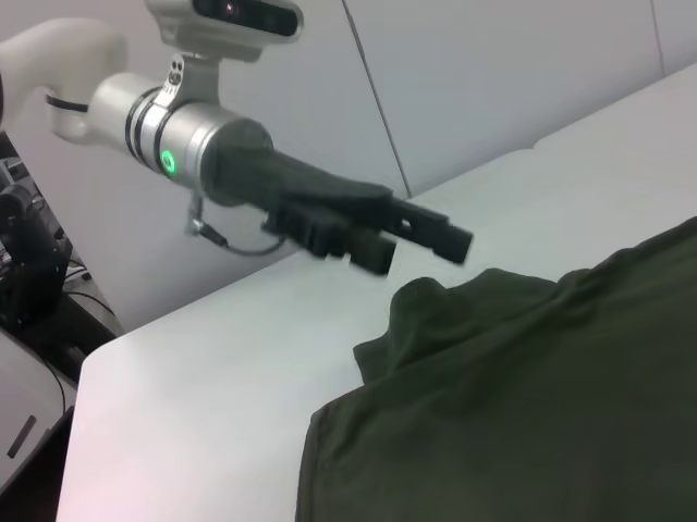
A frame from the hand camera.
Camera-to-surface at (x=491, y=306) range?
=> Approx. 527 millimetres.
Estimate the distance from the camera to the surface at (x=282, y=70).
=> Approx. 749 millimetres.
From this vantage point, how far off is the surface at (x=208, y=493)?
=> Approx. 460 millimetres.
Would the surface at (x=608, y=250) be more than 1000 millimetres from the camera in this shot? Return a boolean.
=> False
